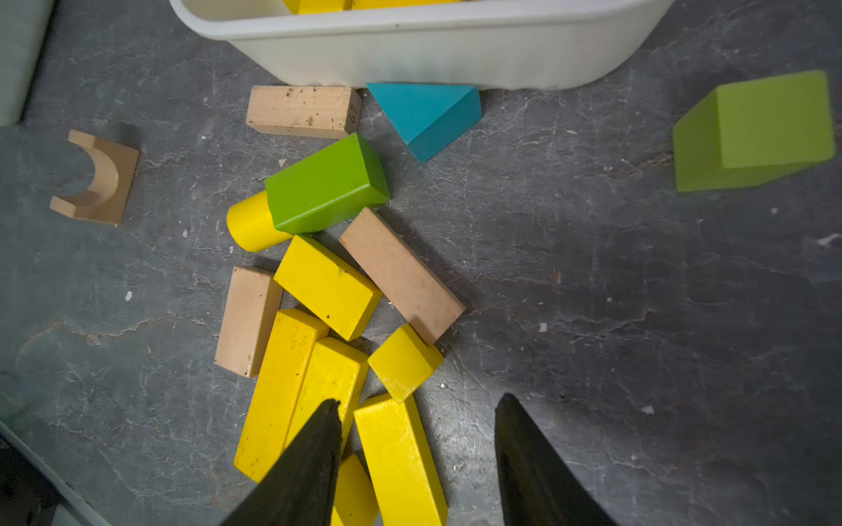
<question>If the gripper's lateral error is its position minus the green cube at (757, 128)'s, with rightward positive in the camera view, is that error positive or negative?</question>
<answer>negative</answer>
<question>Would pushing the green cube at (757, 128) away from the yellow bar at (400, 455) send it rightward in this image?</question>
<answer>yes</answer>
